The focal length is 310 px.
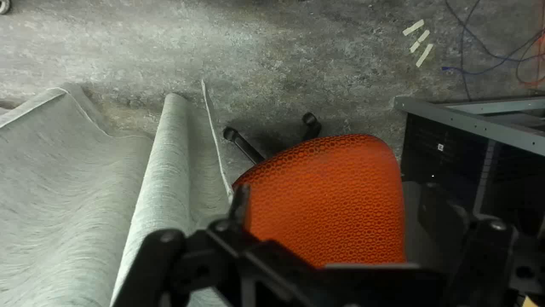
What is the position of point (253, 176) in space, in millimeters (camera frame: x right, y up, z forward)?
(-53, -54, 781)

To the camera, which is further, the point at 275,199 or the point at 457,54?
the point at 457,54

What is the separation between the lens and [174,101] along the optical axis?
1.01 metres

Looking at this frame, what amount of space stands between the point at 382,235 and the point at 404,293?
2.925 ft

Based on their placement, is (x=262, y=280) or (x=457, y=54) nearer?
(x=262, y=280)

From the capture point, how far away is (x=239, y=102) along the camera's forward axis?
122.5cm

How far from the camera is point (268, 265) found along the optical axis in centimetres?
8.8

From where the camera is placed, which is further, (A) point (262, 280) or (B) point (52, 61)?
(B) point (52, 61)

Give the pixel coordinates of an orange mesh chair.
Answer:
[327, 204]

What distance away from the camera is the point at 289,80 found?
1231 millimetres

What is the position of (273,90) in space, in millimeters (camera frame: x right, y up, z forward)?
(-8, 255, 1233)

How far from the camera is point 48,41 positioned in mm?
1025

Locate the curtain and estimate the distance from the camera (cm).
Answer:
(64, 192), 61.1 cm

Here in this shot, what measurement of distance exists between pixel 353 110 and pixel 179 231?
128.2cm

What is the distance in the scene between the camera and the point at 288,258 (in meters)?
0.09

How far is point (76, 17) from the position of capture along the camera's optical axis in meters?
1.02

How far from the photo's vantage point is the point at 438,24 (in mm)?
1276

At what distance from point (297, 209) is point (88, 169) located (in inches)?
20.21

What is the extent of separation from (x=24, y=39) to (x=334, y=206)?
3.628 ft
